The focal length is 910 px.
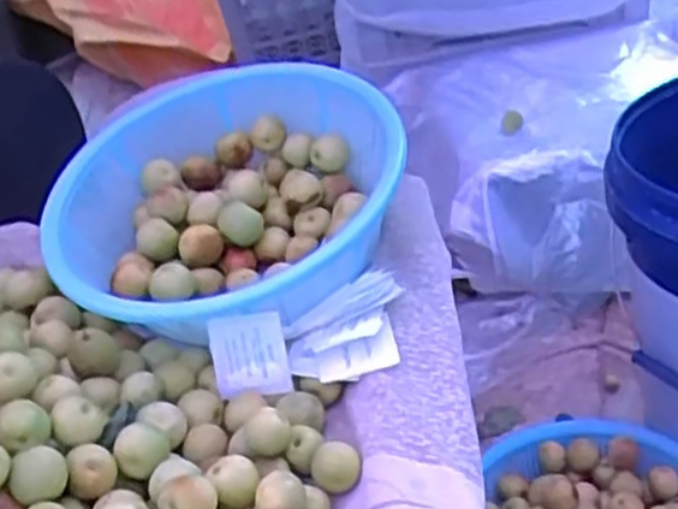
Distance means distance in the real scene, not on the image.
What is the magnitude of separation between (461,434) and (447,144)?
71.8 cm

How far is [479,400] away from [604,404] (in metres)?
0.165

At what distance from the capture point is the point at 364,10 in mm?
1249

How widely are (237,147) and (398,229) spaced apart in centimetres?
15.3

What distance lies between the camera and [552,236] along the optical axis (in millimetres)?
1165

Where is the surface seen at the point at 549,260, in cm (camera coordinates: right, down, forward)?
(27.6, 0.8, 117.4)

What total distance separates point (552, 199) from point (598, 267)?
0.126 metres

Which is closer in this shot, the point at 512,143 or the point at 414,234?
the point at 414,234

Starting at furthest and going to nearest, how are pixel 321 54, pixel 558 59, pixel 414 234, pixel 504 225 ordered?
pixel 321 54 → pixel 558 59 → pixel 504 225 → pixel 414 234

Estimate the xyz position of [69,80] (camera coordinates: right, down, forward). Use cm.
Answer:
(-50.9, -33.0, 174.3)

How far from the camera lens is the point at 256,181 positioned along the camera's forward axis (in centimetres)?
72.7

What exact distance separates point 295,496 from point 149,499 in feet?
0.307

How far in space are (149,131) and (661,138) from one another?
0.588 metres

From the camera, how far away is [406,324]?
63.8cm

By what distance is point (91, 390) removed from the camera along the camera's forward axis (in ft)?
1.952

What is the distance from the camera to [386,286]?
647 mm

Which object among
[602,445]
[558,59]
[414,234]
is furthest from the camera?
[558,59]

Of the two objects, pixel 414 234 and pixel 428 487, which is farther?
pixel 414 234

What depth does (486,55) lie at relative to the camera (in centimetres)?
136.1

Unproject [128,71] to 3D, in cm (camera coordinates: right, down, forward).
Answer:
(-37.2, -32.3, 162.4)

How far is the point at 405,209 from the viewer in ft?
2.453

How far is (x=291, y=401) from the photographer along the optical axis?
59.9 centimetres

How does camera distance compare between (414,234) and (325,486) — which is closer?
(325,486)
